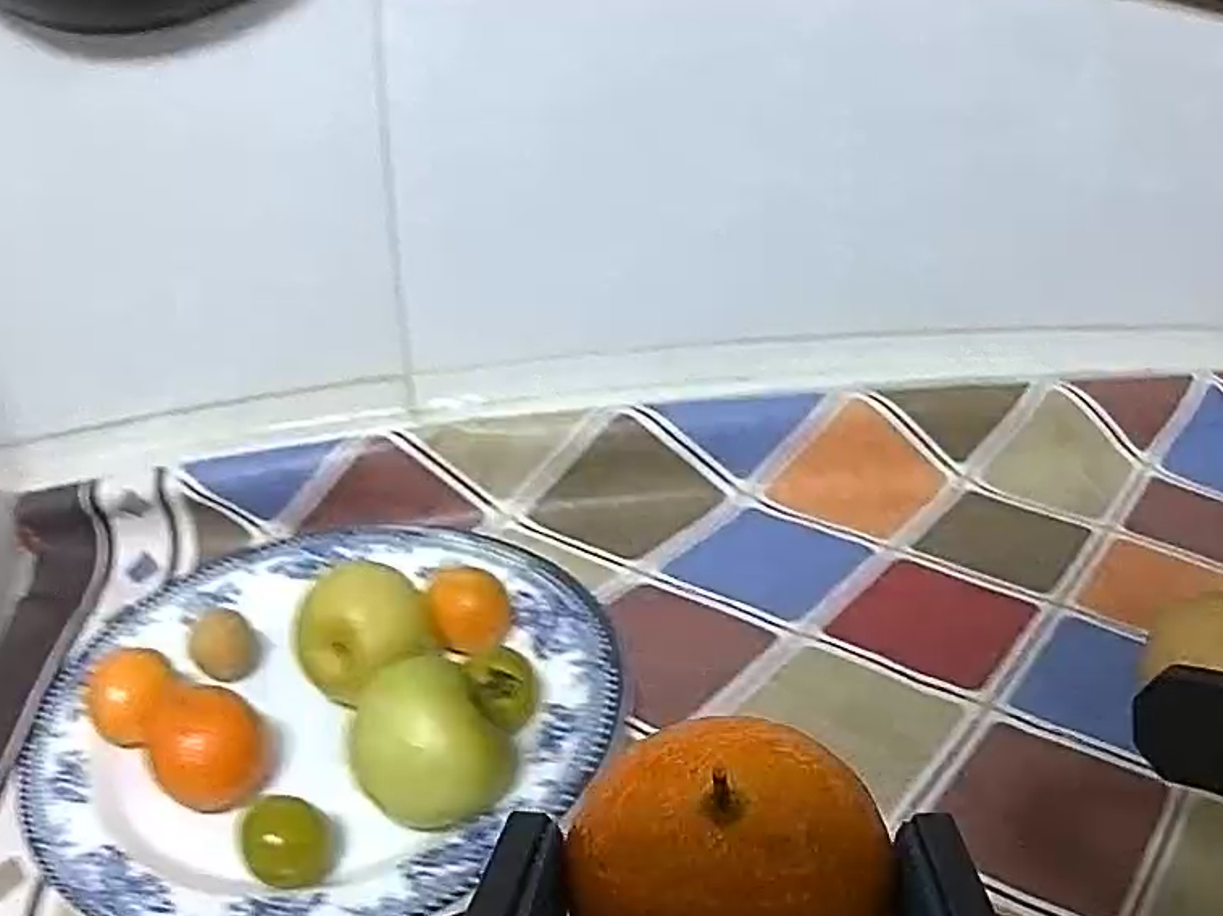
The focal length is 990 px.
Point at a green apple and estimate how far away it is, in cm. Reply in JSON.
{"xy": [429, 760], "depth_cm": 26.4}
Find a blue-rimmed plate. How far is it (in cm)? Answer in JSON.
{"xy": [152, 870], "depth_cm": 25.4}
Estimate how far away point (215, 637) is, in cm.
32.9
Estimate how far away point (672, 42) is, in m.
0.382
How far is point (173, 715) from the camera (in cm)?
27.4
